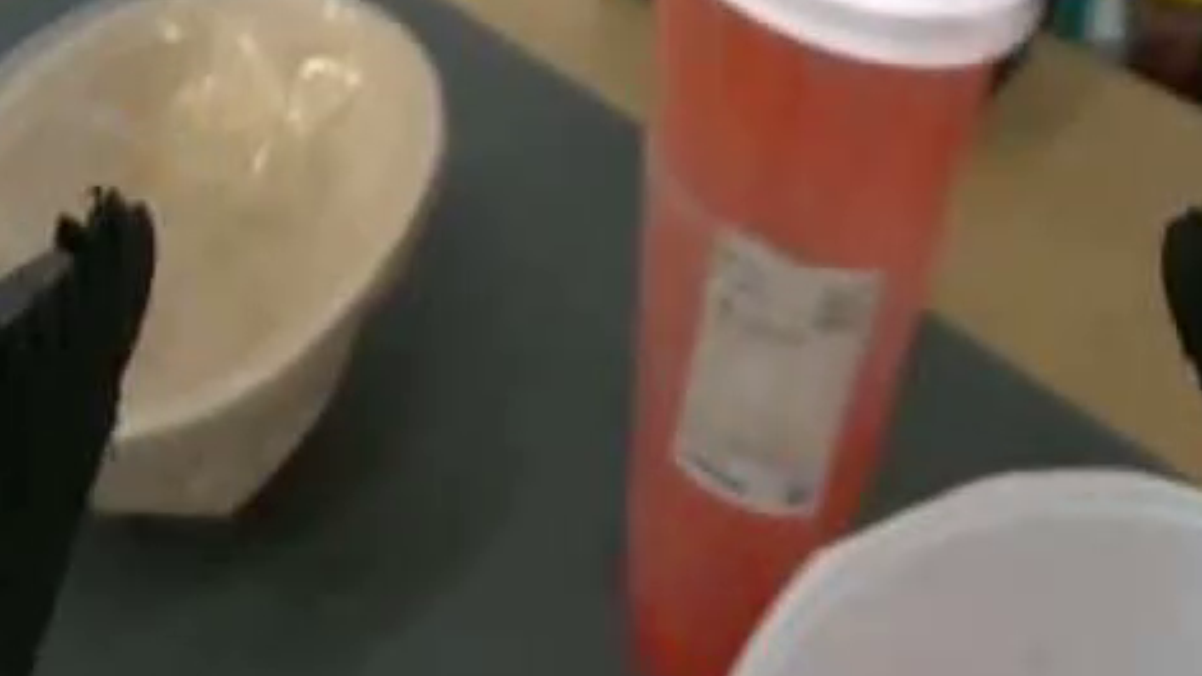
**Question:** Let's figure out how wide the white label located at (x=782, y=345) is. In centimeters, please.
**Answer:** 3.7cm.

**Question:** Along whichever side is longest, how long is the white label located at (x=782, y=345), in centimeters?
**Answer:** 5.5cm.

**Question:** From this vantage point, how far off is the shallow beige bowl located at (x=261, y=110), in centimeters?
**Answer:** 48.4cm.

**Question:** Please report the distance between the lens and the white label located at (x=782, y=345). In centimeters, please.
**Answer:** 28.4cm.

